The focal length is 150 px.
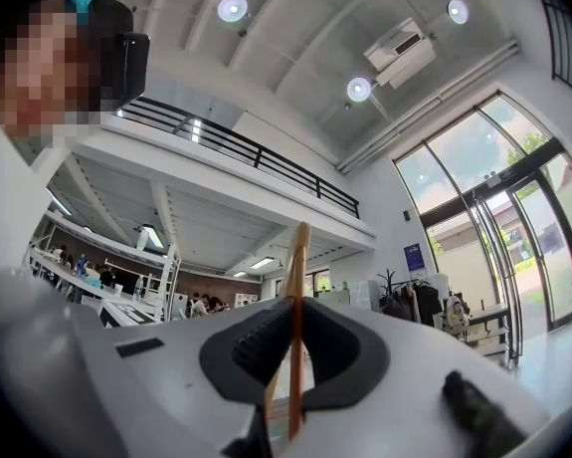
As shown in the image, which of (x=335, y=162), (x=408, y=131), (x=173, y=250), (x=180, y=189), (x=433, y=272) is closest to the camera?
(x=173, y=250)

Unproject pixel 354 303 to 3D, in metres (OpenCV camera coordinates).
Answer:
(1.282, 1.427, 2.523)

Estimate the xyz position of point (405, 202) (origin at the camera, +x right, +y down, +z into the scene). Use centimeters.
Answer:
(249.3, -54.4, 256.3)

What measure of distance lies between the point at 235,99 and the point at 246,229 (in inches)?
119.67

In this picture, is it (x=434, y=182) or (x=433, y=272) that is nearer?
(x=433, y=272)

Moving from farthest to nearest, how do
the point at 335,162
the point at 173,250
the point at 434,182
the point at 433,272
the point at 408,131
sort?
the point at 335,162, the point at 408,131, the point at 434,182, the point at 433,272, the point at 173,250

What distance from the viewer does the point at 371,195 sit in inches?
131.05

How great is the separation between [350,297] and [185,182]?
321.9 centimetres

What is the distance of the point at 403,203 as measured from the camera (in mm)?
2598

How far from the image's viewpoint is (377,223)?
118.64 inches

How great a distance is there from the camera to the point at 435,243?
2.050 meters

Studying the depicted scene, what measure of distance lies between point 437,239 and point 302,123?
13.798ft

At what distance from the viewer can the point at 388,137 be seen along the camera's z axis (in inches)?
110.82

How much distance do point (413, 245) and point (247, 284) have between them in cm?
575.9

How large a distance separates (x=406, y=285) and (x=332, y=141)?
4273mm

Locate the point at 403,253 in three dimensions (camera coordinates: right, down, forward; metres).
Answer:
(2.214, 0.484, 2.351)

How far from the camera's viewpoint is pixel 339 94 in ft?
9.665

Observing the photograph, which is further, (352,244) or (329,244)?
(329,244)

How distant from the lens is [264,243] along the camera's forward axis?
10.050 ft

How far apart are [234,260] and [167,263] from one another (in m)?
3.751

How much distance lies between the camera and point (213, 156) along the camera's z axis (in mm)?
1586

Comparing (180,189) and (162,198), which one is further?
(162,198)

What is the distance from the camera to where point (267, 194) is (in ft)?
6.284
